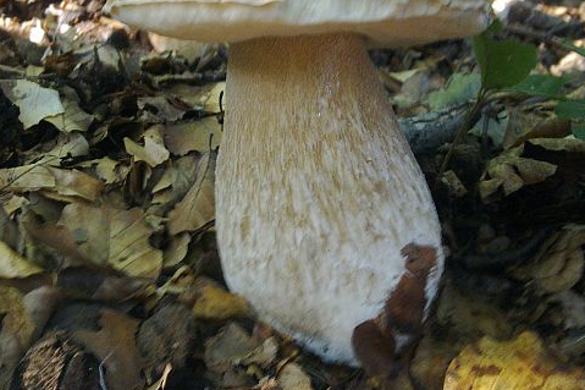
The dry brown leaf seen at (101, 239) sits 0.365 m from the camera.
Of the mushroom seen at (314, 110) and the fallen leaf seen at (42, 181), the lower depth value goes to the mushroom.
